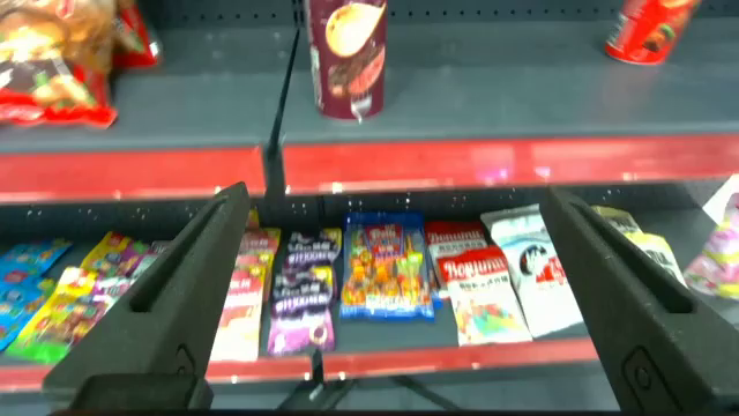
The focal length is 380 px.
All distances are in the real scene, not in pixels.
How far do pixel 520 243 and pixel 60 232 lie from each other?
92.1 centimetres

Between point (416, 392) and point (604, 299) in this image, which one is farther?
point (416, 392)

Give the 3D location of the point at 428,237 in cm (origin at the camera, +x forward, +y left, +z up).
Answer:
(75.3, -11.6, -4.2)

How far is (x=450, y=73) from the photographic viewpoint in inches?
16.26

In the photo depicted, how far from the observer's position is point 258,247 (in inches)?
28.07

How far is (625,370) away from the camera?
88 millimetres

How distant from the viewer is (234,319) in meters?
0.614

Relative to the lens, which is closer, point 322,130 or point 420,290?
point 322,130

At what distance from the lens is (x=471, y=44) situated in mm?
475

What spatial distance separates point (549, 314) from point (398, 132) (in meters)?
0.489

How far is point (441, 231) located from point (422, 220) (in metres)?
0.046

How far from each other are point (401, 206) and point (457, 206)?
0.120 metres

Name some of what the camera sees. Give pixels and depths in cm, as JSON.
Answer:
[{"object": "maroon can", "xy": [345, 58], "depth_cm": 30.0}]

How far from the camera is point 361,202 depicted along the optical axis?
765 millimetres

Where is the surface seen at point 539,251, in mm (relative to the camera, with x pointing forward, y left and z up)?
(695, -311, -64)

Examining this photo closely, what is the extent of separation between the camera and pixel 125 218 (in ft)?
2.501

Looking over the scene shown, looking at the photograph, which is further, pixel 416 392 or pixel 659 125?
pixel 416 392

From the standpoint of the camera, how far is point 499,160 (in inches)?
12.90
